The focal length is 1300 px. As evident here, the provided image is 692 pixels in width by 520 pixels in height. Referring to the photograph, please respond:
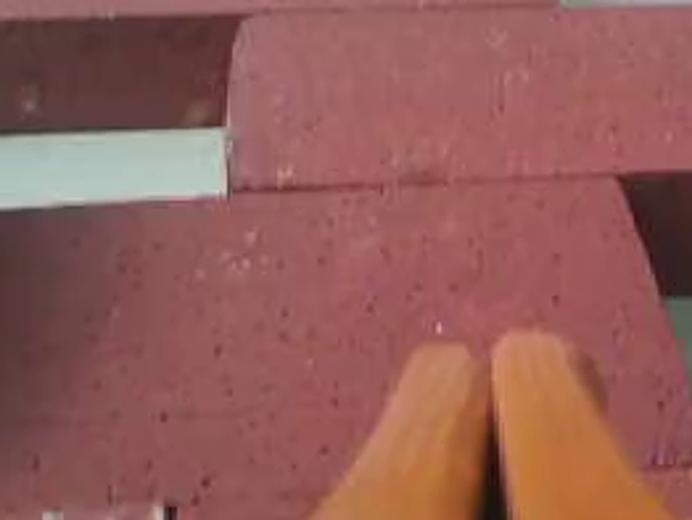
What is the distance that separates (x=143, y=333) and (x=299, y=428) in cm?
5.6

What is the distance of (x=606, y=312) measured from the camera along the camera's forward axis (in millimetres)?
350

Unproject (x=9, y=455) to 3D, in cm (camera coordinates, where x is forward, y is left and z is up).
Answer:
(32.3, 7.7, -4.4)

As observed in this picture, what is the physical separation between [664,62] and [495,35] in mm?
63

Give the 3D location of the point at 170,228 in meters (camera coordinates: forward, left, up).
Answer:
(0.390, 0.051, 0.010)

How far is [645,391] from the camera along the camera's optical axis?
1.069 ft

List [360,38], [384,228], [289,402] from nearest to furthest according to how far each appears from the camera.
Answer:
1. [289,402]
2. [384,228]
3. [360,38]

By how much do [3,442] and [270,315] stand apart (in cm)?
7.2

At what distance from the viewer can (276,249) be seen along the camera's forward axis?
1.244 feet

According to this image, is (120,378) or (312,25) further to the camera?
(312,25)

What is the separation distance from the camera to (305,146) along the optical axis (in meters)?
0.42

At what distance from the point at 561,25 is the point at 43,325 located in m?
0.22

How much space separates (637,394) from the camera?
0.33 meters

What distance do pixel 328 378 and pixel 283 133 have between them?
0.12m

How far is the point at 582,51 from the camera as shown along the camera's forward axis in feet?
1.52

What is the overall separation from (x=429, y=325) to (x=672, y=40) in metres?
0.18

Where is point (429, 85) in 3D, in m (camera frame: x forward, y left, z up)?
(0.446, -0.028, 0.060)

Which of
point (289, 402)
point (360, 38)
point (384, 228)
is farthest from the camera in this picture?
point (360, 38)

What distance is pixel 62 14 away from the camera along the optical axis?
1.637ft

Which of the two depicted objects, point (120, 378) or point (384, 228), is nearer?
point (120, 378)

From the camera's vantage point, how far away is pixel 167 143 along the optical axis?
1.698 ft

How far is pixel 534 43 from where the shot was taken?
0.47m
